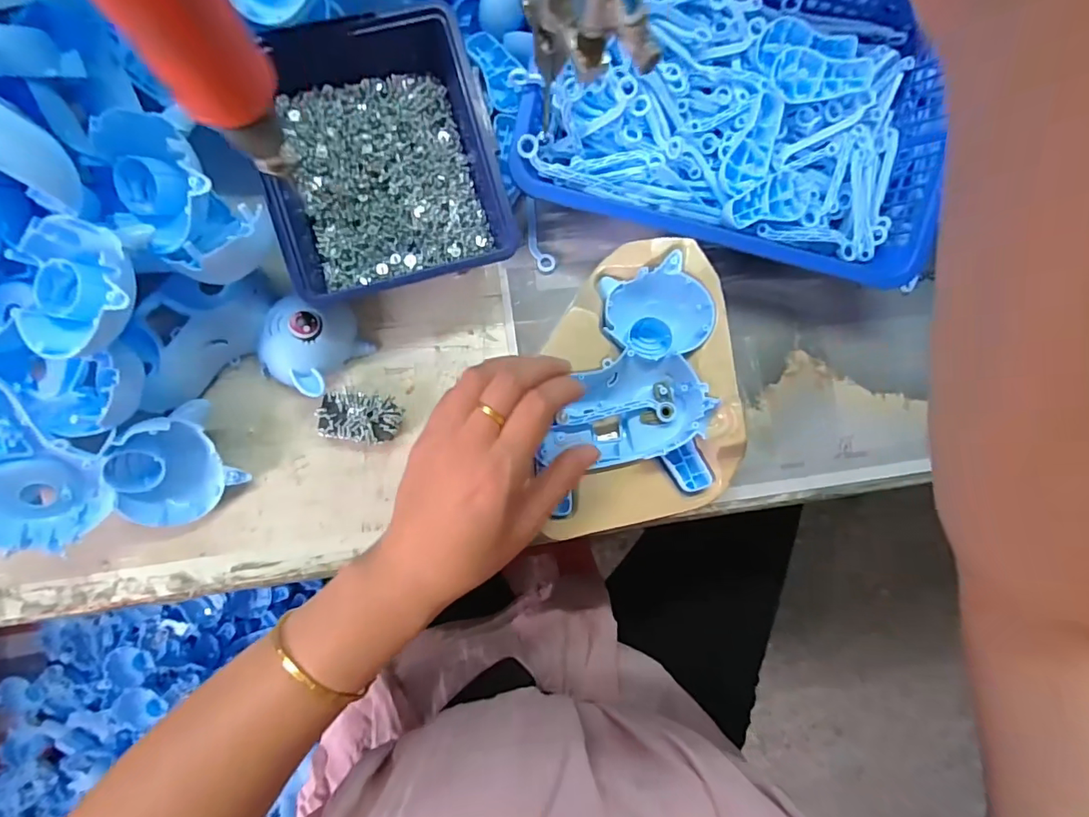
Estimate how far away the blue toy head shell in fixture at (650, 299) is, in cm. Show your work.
Endpoints: (603, 330), (709, 292)
True size ~ 7.8 cm
Size in pixels = sqrt((709 - 603)**2 + (330 - 292)**2) = 113 px
Focal length ~ 520 px
Depth = focal length * true size / size in pixels = 520 * 7.8 / 113 = 35.9 cm
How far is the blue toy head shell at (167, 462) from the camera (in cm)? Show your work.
Endpoints: (114, 507), (217, 450)
True size ~ 7.4 cm
Size in pixels = sqrt((217 - 114)**2 + (507 - 450)**2) = 118 px
Depth = focal length * true size / size in pixels = 520 * 7.4 / 118 = 32.6 cm
